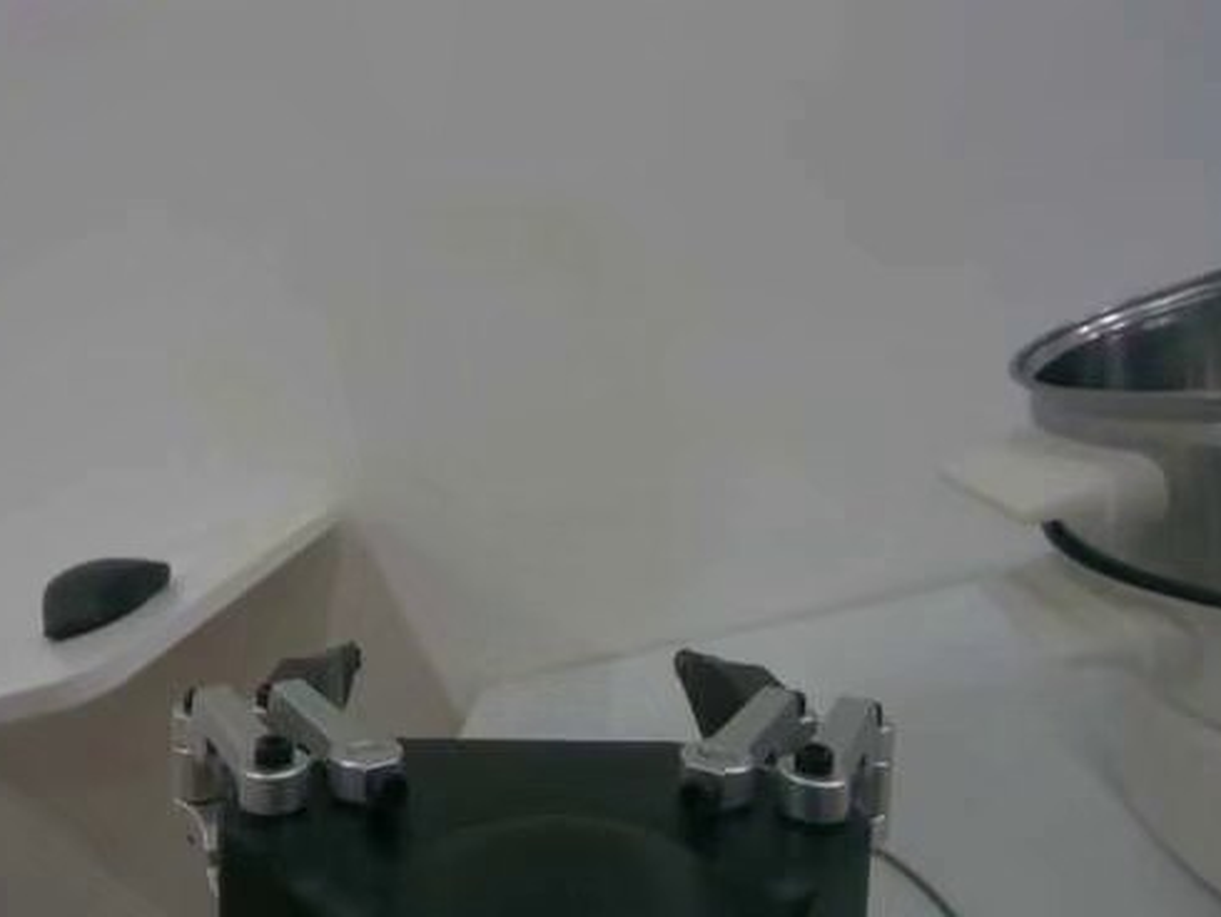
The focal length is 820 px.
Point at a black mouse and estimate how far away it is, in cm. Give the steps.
Pixel: (100, 591)
Endpoints: (43, 616), (161, 563)
Size in pixels = √((161 - 43)² + (616 - 563)²) = 129 px
Physical size ≈ 8.5 cm
Depth = focal length · physical size / size in pixels = 820 · 8.5 / 129 = 54.0 cm
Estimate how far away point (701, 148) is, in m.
0.63
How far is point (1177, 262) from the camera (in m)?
0.58
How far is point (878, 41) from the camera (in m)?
0.59
